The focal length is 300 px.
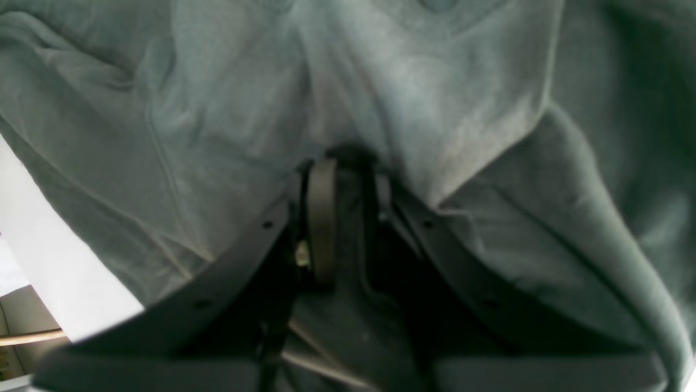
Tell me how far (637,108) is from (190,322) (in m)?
0.143

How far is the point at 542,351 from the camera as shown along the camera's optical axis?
46mm

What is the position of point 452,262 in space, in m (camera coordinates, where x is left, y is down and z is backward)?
(-0.024, 0.015, -0.069)

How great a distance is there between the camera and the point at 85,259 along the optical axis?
19.2cm

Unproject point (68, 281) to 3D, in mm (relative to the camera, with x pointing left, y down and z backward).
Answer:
(192, 58, -201)

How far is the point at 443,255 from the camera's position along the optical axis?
72 millimetres

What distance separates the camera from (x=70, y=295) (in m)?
0.202

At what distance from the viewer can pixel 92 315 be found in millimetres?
196

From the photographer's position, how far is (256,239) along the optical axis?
0.080 meters

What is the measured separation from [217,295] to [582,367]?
0.197 feet

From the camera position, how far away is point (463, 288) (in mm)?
61

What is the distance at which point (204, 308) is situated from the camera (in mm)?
56

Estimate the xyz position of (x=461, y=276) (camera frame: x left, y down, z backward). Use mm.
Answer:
(-24, 17, -65)

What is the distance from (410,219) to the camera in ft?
0.285
